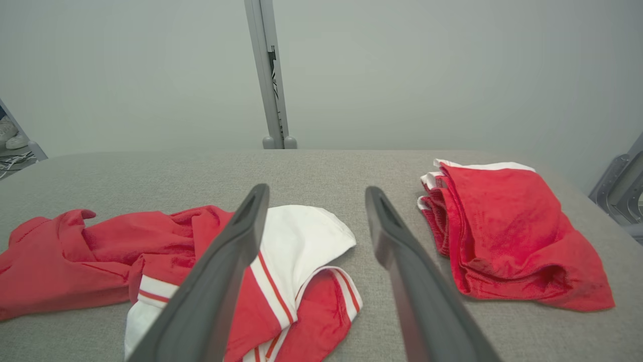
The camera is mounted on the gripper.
camera-to-surface at (301, 285) distance - 20.9 centimetres
Euclidean the surface at (559, 152)–the surface at (201, 310) - 96.3 centimetres
the surface at (278, 185) distance to camera - 35.8 centimetres
distance camera to the surface at (502, 140) - 68.6 centimetres
the surface at (559, 152) distance from viewpoint - 68.2 centimetres
excess range of the surface at (279, 41) relative to the surface at (393, 181) - 25.2 centimetres
the surface at (201, 310) depth (from camera) - 5.8 centimetres
